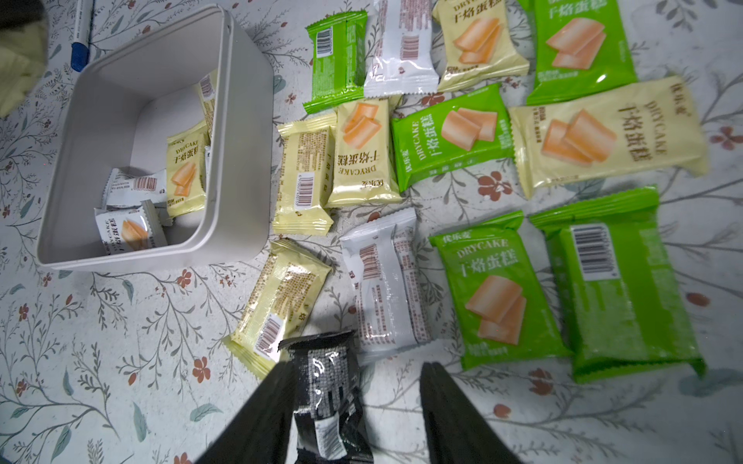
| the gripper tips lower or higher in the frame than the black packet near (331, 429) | Higher. |
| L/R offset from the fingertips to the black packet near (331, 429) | 17 mm left. |
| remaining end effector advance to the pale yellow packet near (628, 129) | 81 mm. |
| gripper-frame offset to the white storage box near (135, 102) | 260 mm left, 75 mm up, 261 mm forward. |
